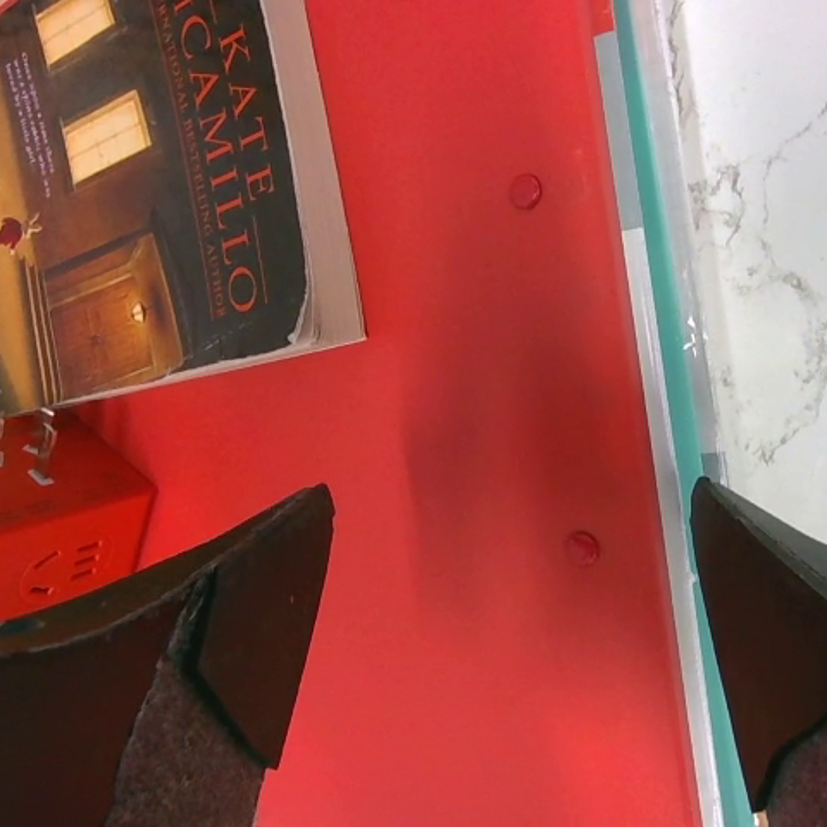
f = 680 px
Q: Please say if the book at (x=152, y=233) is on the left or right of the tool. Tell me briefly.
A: My answer: left.
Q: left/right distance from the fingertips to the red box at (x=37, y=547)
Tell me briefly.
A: Best guess: 15.3 centimetres to the left.
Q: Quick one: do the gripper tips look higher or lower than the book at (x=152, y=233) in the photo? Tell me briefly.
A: In the photo, the gripper tips appear lower than the book at (x=152, y=233).
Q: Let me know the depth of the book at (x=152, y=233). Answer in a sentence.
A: I'd say 19.9 centimetres.
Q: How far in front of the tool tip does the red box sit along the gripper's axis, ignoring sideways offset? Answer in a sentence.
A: That'd be 2.4 centimetres.
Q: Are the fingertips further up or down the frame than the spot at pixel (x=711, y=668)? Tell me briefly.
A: In the frame, the fingertips appear further up.
